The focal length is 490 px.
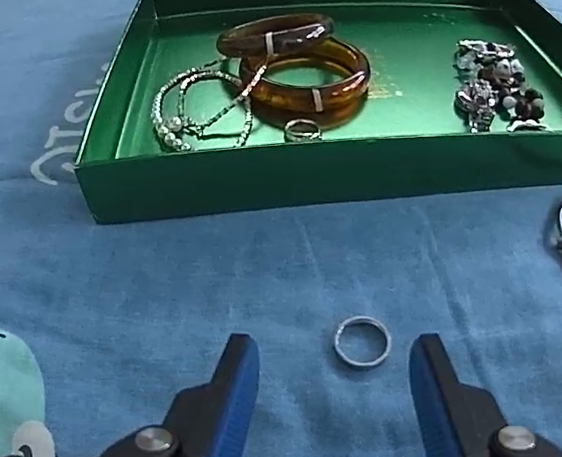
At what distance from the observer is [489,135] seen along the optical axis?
7.71 inches

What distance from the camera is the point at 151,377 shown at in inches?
6.69

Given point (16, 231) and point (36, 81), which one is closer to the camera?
point (16, 231)

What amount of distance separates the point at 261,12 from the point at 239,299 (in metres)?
0.252

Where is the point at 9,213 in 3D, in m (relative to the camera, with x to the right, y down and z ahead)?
(-0.139, -0.007, 0.222)

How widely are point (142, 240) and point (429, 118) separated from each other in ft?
0.538

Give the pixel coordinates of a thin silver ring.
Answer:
[363,343]

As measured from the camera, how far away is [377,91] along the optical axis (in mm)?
273

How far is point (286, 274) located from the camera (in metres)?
0.194

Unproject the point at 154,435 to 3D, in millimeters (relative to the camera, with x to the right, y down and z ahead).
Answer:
(-23, 37, 80)

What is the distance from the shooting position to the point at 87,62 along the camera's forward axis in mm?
316

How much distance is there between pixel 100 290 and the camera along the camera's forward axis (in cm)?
19.3

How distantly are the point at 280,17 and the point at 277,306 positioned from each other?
0.215 m

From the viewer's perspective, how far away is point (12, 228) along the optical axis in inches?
8.48

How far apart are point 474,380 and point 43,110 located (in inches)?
11.09

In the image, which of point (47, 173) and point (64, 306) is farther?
point (47, 173)

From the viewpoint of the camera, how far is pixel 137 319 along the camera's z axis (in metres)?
0.185

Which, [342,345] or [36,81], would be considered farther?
[36,81]
